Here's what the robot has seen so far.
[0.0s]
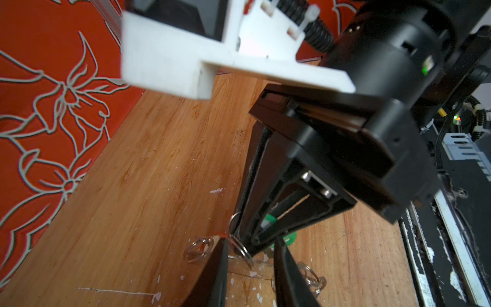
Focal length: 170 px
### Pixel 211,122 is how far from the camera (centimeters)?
46.2 cm

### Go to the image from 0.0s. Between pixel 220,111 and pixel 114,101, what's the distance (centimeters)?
40.1 cm

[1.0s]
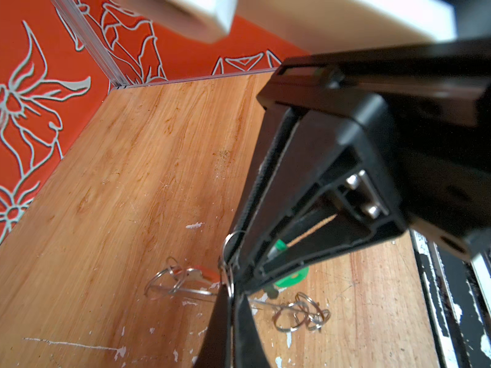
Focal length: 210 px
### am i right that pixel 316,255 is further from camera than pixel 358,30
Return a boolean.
true

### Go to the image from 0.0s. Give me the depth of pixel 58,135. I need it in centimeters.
45.7 cm

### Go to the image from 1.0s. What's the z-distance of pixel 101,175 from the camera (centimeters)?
43.3 cm

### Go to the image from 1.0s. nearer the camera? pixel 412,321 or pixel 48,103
pixel 412,321

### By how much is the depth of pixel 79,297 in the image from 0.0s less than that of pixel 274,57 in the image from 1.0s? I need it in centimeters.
27.2 cm

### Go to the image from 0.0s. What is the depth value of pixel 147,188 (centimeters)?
39.6 cm

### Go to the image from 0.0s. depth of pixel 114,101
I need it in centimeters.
58.8 cm

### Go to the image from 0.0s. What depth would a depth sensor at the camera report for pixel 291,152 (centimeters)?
7.9 cm

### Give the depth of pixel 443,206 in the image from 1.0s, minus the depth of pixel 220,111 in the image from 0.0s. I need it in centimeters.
-40.1 cm

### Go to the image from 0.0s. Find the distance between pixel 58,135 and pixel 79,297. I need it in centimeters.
37.8 cm

